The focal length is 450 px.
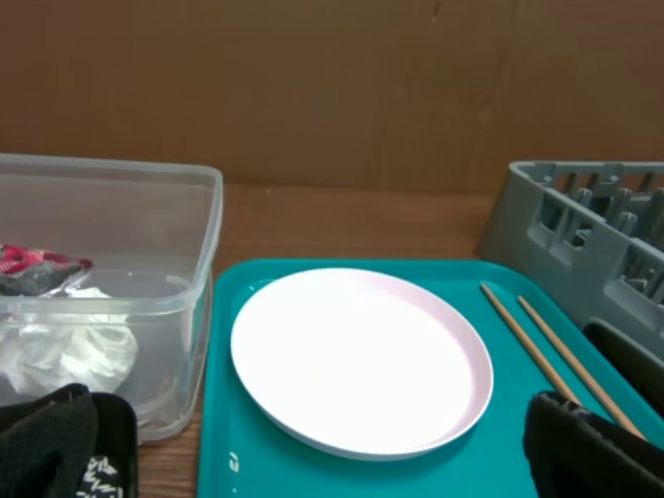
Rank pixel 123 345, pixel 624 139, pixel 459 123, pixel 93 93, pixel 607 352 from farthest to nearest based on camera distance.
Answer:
pixel 624 139
pixel 459 123
pixel 93 93
pixel 607 352
pixel 123 345

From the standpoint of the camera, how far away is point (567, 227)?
41.2 cm

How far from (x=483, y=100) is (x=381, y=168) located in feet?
0.513

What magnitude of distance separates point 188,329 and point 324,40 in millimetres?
419

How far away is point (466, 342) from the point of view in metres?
0.349

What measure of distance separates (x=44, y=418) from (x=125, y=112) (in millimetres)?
549

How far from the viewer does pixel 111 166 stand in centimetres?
34.3

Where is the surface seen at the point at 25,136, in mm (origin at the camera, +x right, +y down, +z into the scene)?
(-386, -142, 545)

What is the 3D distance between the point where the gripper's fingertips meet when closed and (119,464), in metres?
0.164

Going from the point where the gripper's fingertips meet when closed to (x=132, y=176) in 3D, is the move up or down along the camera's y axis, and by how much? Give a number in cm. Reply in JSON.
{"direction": "up", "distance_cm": 9.1}

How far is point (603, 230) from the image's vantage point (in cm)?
37.1

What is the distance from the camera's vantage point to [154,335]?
225 mm

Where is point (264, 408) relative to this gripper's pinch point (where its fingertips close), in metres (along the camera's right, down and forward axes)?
(-0.035, 0.062, 0.173)

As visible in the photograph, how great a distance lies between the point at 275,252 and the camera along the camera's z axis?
462 mm

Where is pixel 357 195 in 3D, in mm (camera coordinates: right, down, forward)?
(34, -72, 613)

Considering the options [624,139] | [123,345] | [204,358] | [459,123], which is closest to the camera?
[123,345]

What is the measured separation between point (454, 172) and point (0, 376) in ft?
1.862

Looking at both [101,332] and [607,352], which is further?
[607,352]

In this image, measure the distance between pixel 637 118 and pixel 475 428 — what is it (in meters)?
0.556

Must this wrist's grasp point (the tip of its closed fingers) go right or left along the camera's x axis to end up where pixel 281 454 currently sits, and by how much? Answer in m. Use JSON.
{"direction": "left", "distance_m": 0.025}

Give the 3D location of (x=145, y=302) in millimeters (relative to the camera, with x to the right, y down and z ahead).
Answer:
(-90, 26, 213)

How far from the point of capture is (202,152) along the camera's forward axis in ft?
1.909

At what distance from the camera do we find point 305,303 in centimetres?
37.3

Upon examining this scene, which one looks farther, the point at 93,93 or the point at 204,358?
the point at 93,93

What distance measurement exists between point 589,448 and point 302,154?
552 mm

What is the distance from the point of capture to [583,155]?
2.147ft

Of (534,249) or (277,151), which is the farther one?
(277,151)
